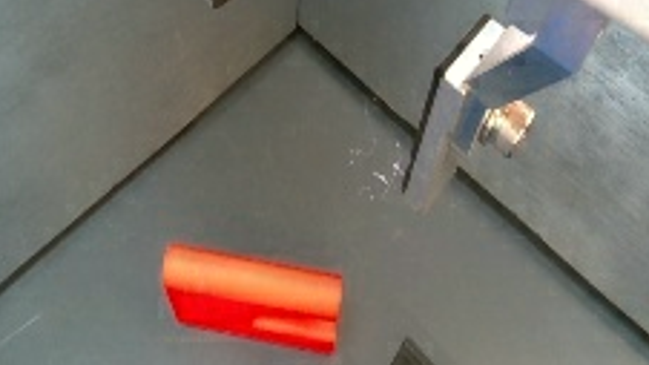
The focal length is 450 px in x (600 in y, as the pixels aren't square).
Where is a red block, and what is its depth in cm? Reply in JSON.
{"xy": [211, 288], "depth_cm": 25.1}
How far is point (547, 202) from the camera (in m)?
0.31
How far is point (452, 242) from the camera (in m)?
0.32
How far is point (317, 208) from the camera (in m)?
0.33
